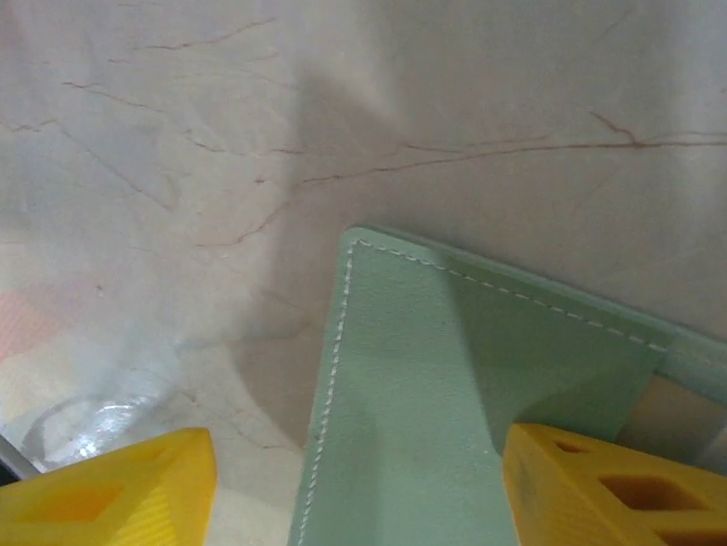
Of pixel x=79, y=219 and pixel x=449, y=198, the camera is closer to pixel x=449, y=198.
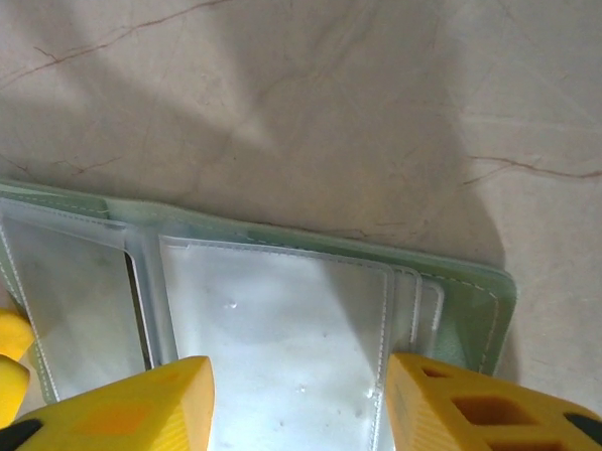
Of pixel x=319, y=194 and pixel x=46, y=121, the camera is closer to pixel x=319, y=194.
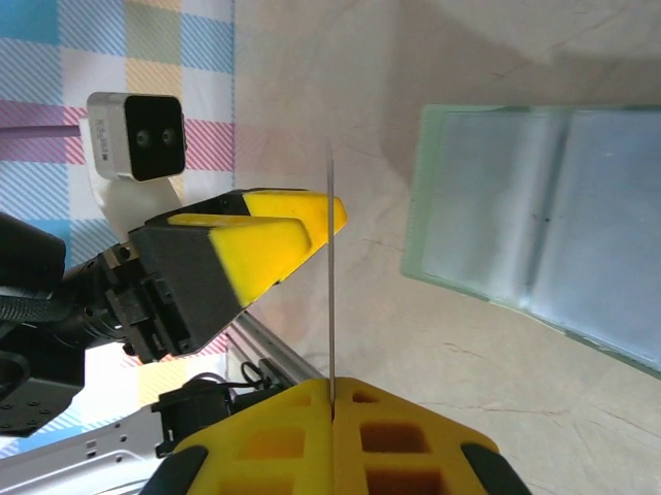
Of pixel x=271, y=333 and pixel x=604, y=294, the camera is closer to pixel x=604, y=294.
